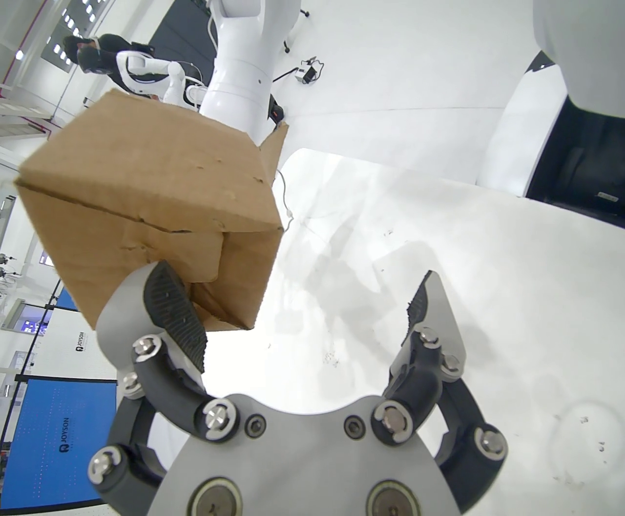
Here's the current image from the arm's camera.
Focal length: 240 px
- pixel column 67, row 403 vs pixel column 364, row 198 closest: pixel column 364, row 198
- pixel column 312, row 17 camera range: 2.72 metres
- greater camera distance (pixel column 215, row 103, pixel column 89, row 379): pixel column 89, row 379
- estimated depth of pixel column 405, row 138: 1.23 metres
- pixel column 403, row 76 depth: 1.38 metres
